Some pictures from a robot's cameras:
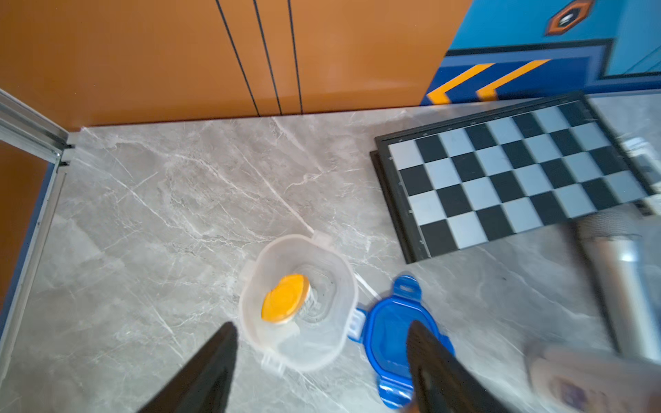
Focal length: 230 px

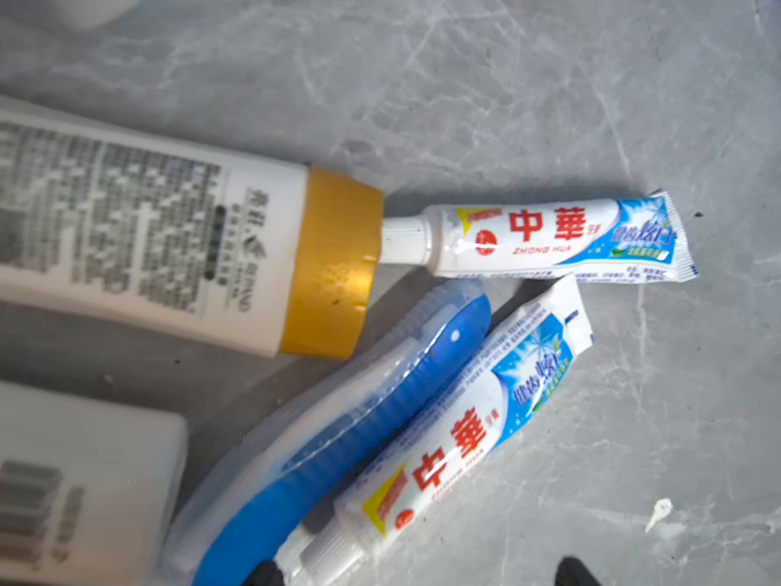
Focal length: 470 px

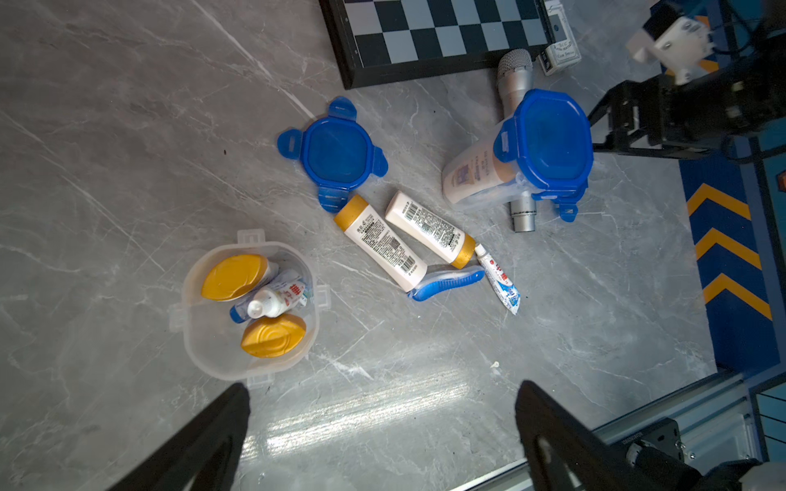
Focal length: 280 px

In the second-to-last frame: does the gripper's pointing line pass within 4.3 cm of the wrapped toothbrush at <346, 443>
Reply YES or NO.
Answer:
YES
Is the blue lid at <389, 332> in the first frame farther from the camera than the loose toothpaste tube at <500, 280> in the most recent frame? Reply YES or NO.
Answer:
NO
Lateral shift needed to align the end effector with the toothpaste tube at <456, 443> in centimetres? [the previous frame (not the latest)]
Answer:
1.0 cm right
